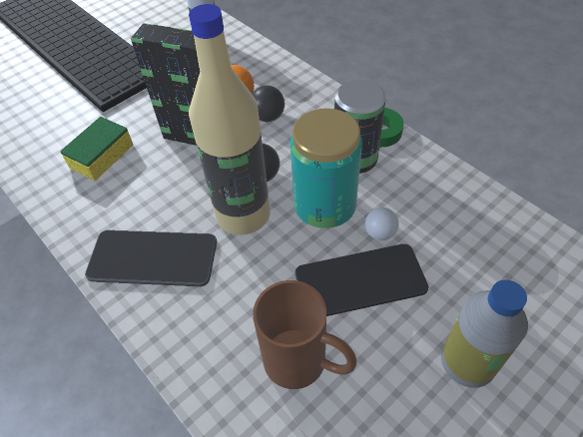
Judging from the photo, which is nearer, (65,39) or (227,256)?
(227,256)

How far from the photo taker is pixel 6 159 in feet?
2.624

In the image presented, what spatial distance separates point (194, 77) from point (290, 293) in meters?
0.331

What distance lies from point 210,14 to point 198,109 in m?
0.102

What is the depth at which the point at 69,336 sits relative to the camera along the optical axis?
1.361 metres

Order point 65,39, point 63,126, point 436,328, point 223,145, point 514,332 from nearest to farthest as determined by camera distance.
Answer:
point 514,332 → point 223,145 → point 436,328 → point 63,126 → point 65,39

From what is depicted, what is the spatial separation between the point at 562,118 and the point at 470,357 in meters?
1.545

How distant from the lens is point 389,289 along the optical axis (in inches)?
24.68

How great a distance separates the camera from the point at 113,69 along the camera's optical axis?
2.946 feet

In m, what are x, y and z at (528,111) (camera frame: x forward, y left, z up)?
(1.802, -0.821, 0.371)

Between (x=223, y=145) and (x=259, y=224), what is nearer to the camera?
(x=223, y=145)

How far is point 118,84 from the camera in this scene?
872 millimetres

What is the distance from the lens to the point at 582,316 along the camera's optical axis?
60.5 cm

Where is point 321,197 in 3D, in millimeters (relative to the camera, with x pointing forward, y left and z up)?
(637, -37, 26)

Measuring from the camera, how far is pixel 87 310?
140.5 centimetres

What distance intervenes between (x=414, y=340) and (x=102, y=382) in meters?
0.957

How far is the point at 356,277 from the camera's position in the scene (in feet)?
2.095
